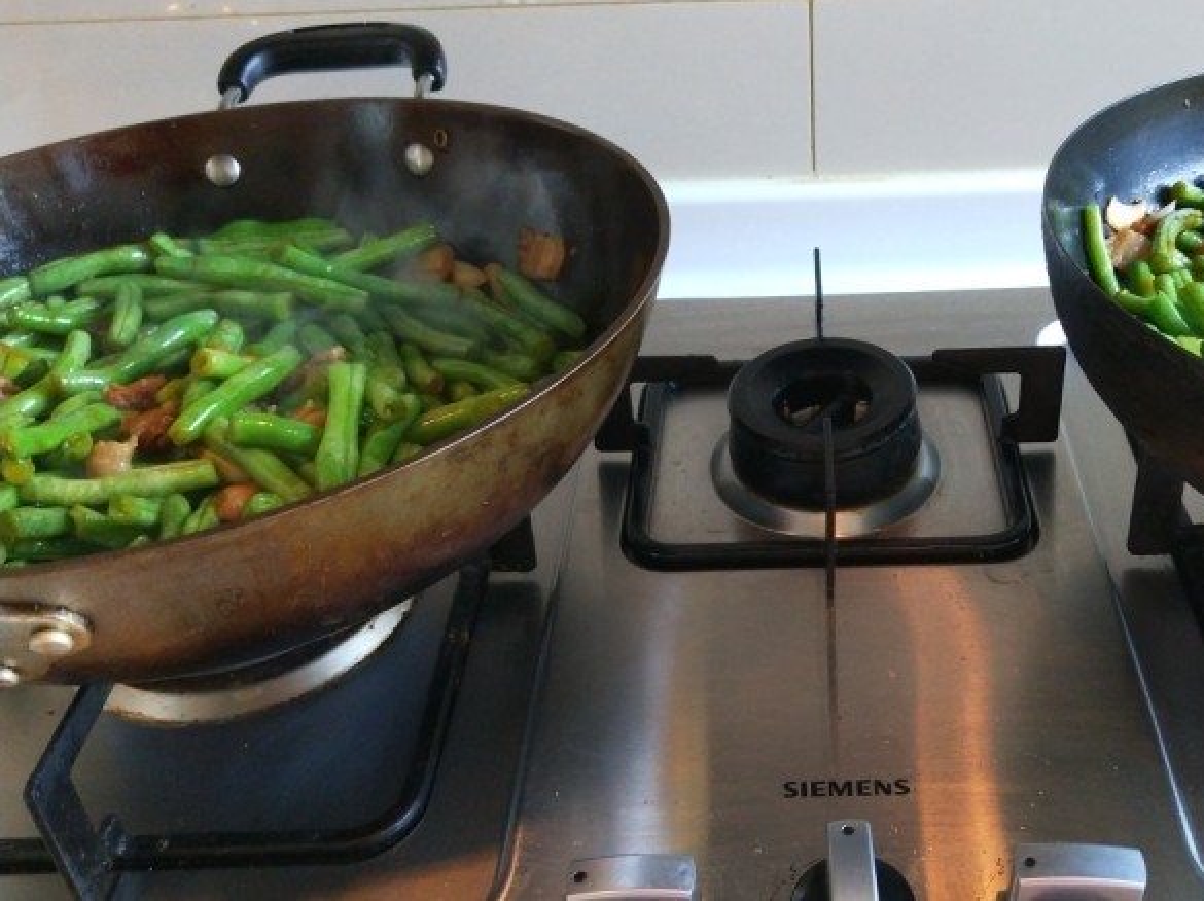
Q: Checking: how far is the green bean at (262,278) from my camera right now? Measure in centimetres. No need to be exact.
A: It's roughly 67 centimetres from the lens.
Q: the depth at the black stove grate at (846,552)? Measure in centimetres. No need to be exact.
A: The camera is 65 centimetres from the black stove grate at (846,552).
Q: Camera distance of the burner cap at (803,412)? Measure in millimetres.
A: Around 693 millimetres.
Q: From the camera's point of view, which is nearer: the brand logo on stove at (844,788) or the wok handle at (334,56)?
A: I'd say the brand logo on stove.
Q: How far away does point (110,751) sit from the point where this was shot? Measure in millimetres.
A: Approximately 585 millimetres.
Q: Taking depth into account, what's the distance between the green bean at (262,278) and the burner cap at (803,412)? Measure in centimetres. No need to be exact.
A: Around 23 centimetres.
